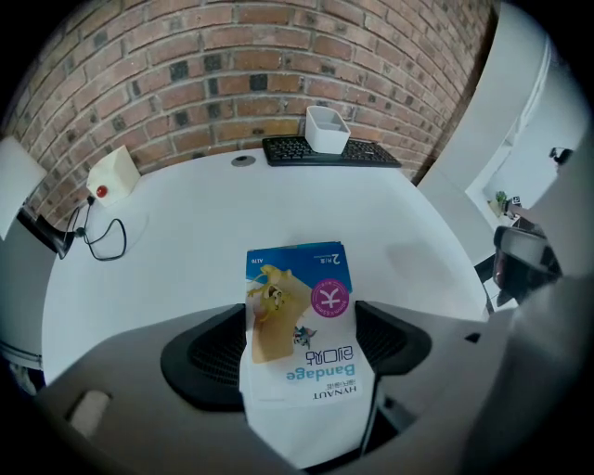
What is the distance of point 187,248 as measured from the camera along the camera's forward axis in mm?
173

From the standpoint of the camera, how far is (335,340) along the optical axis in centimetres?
7.7

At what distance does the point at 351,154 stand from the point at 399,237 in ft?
0.88

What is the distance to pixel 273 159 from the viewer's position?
290 mm

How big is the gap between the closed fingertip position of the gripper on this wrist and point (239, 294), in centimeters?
9.0

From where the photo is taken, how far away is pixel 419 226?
255 millimetres

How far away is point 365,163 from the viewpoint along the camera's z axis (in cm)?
35.4

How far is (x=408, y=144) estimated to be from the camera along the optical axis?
19.89 inches

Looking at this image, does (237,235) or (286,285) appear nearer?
(286,285)

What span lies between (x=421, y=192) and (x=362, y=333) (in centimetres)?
103.3

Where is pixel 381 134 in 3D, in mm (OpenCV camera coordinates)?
(330, -402, 440)

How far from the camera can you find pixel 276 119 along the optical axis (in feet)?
1.04

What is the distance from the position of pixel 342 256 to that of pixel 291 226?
12.4 cm

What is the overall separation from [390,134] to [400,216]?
0.45m

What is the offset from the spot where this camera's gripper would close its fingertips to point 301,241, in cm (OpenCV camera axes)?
(-0.5, -4.4, 9.1)

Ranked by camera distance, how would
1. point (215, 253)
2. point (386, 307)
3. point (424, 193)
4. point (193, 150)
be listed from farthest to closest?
point (424, 193) > point (193, 150) > point (215, 253) > point (386, 307)

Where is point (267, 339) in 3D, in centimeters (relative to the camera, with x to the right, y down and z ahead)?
(-2.0, 6.8, 7.8)

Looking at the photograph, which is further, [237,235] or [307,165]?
[307,165]

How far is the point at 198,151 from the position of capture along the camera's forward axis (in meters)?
0.31

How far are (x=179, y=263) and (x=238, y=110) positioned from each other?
14.51 inches

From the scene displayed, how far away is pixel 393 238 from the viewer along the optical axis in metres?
0.23

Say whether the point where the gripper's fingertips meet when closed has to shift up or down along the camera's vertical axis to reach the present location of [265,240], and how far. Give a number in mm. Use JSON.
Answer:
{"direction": "up", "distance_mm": 46}

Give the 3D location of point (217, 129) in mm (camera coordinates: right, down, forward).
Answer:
(-212, -277, 282)

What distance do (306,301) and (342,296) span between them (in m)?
0.03

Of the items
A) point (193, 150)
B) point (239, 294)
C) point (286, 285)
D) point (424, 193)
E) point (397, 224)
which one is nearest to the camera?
point (286, 285)

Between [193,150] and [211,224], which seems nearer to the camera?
[211,224]

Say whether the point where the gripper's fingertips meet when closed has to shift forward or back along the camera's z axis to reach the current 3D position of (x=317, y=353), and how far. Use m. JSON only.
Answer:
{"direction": "back", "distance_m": 0.036}
